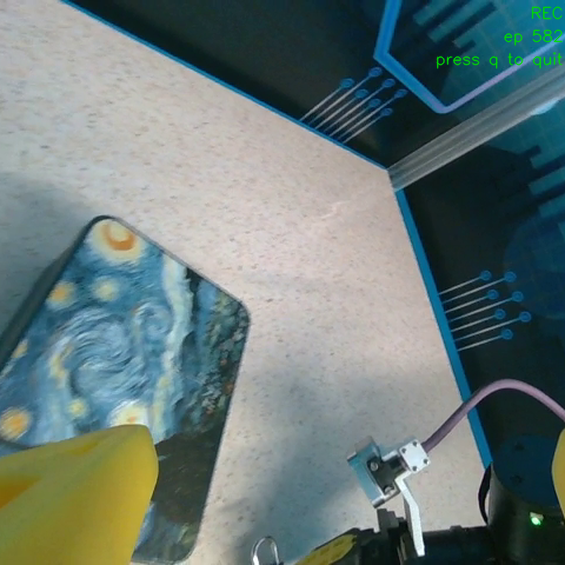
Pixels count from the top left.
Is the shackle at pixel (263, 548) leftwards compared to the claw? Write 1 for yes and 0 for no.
1
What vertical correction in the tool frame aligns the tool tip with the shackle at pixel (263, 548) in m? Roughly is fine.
down 0.28
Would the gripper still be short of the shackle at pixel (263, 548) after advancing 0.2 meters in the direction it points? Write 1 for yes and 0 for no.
0
